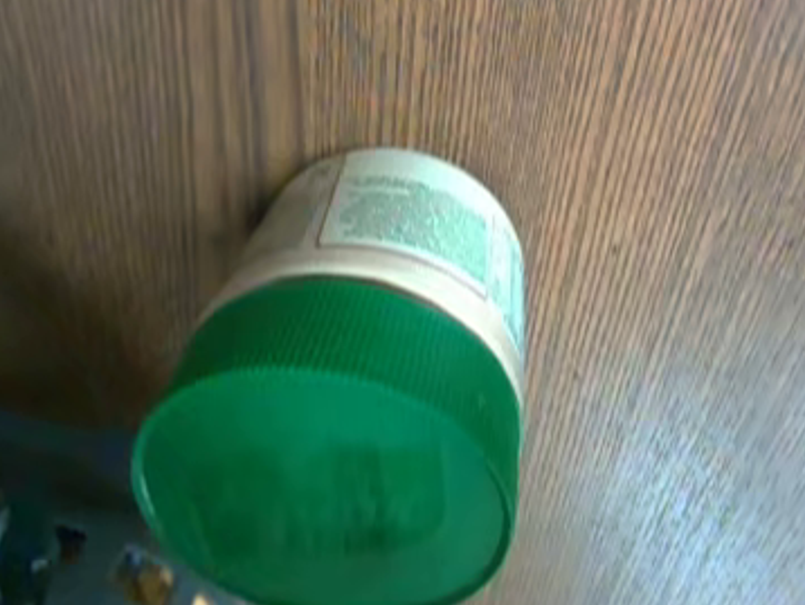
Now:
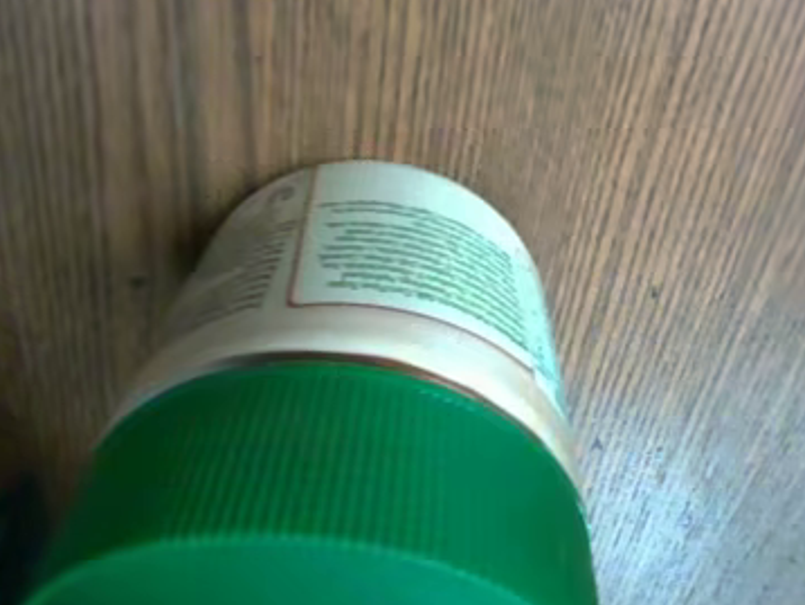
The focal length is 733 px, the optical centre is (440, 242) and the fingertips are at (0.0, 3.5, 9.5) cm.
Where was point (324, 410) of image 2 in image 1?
[338, 305]
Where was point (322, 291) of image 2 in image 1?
[340, 237]
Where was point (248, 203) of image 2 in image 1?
[297, 180]
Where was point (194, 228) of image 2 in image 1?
[258, 199]
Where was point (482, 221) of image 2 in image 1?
[466, 193]
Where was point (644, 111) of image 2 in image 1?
[597, 107]
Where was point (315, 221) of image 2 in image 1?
[341, 191]
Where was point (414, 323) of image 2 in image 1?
[401, 259]
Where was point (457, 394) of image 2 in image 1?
[427, 304]
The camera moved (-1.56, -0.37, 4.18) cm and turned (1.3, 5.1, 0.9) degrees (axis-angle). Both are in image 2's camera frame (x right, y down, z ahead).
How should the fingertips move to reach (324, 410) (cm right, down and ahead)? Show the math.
In image 1: (338, 305)
Lens distortion: small
Without the rotation = (338, 305) rotated by (-1.3, -5.1, -0.9) degrees = (271, 325)
Parallax in y = 325 - 410 = -85 px
Pixels from centre = 325 - 242 = 83 px
Depth = (focal length * move down - pixels from centre * move ahead) / parallax = (733 * (-0.37) - 83 * 4.18) / (-85) = (-271.21 - 346.94) / (-85) = -618.15 / (-85) = 7.3 cm
Right of the camera = (x - centre x) * depth / focal length = (324 - 440) * 7.3 / 733 = -1.2 cm
Down from the camera = (y - centre y) * depth / focal length = (410 - 242) * 7.3 / 733 = 1.7 cm
Offset = (right, down, depth) - fingertips = (-1.2, 1.7, 7.3) - (0.0, 3.5, 9.5) = (-1.2, -1.8, -2.2) cm
Would closing now pinch that exact spot? no
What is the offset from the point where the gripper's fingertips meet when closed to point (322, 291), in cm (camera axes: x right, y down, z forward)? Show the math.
In image 1: (340, 237)
Lens distortion: small
Without the rotation = (340, 237) rotated by (-1.3, -5.1, -0.9) degrees = (273, 256)
Parallax in x = 273 - 322 = -49 px
Pixels from centre = 273 - 440 = -167 px
Depth = (focal length * move right - pixels from centre * move ahead) / parallax = (733 * (-1.56) - (-167) * 4.18) / (-49) = (-1143.48 - (-698.06)) / (-49) = -445.42 / (-49) = 9.1 cm
Right of the camera = (x - centre x) * depth / focal length = (322 - 440) * 9.1 / 733 = -1.5 cm
Down from the camera = (y - centre y) * depth / focal length = (291 - 242) * 9.1 / 733 = 0.6 cm
Offset = (right, down, depth) - fingertips = (-1.5, 0.6, 9.1) - (0.0, 3.5, 9.5) = (-1.5, -2.9, -0.4) cm
Would closing now pinch that exact spot? no
